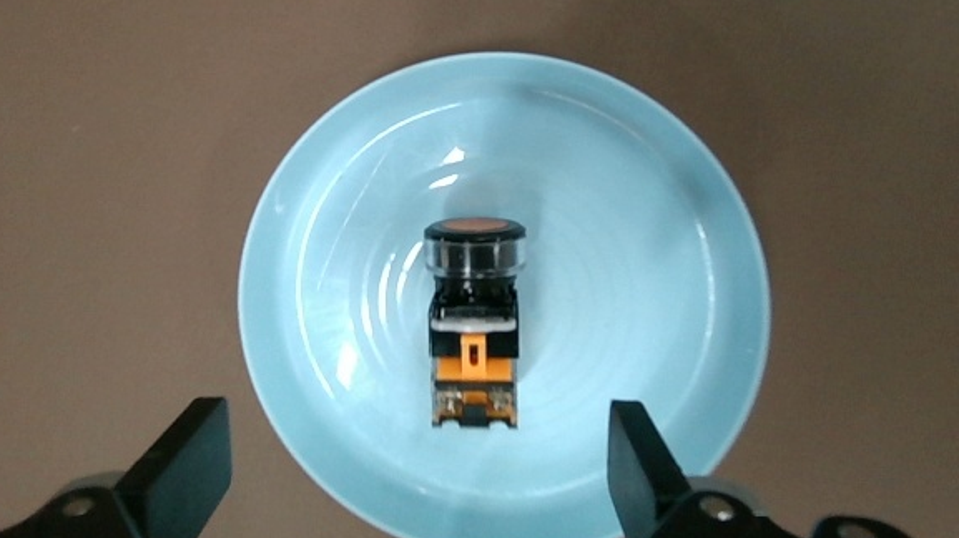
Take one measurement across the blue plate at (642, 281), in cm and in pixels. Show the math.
Physical span ≈ 18.3 cm
Edges: (294, 454), (708, 153)
Apparent span = √((708 − 294)² + (454 − 153)²) = 512 px
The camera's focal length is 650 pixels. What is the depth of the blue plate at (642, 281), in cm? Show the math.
Distance = focal length × physical span ÷ apparent span = 650 × 18.3 ÷ 512 = 23.2 cm
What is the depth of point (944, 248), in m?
0.222
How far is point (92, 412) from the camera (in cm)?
26.8
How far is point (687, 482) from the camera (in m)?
0.118
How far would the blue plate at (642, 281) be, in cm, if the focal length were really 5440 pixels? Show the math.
Distance = focal length × physical span ÷ apparent span = 5440 × 18.3 ÷ 512 = 194.4 cm
